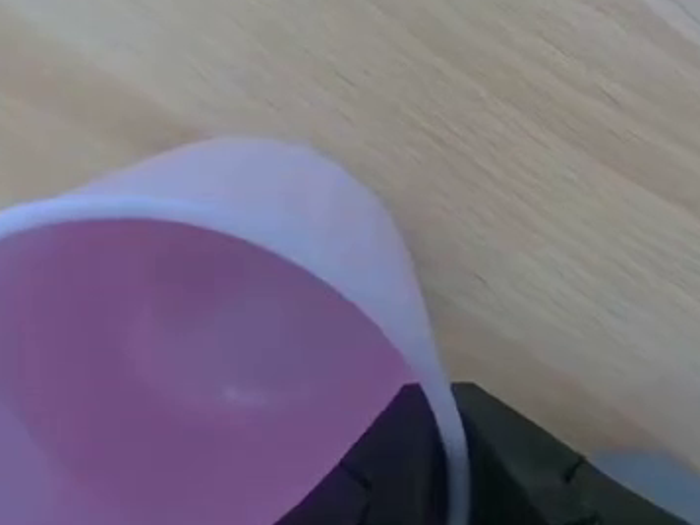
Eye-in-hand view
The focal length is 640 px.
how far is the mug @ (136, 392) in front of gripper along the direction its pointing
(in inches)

1.3

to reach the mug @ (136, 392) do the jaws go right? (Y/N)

N

